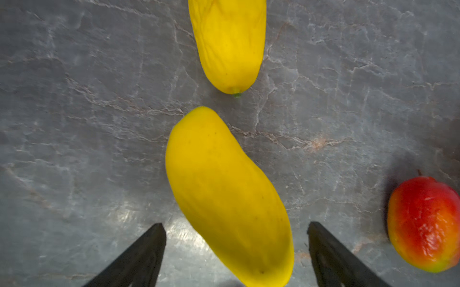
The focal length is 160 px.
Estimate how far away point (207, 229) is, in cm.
8.9
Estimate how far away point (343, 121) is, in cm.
15.5
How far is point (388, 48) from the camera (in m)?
0.162
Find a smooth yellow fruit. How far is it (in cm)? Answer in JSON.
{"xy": [229, 23], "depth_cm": 8.4}
